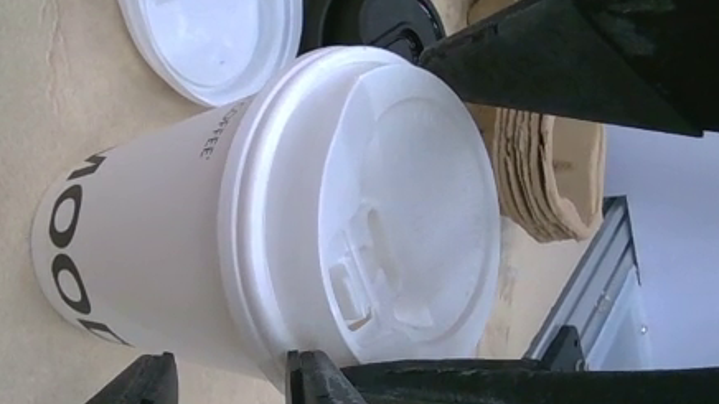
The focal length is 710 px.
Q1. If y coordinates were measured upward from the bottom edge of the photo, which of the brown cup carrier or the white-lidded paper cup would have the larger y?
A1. The brown cup carrier.

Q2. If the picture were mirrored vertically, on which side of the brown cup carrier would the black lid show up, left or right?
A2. Left.

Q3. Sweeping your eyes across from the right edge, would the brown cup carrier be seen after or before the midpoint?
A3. Before.

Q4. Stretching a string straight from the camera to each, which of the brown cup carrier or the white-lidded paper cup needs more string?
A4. The brown cup carrier.

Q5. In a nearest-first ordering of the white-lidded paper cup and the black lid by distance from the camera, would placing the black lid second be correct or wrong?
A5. Correct.

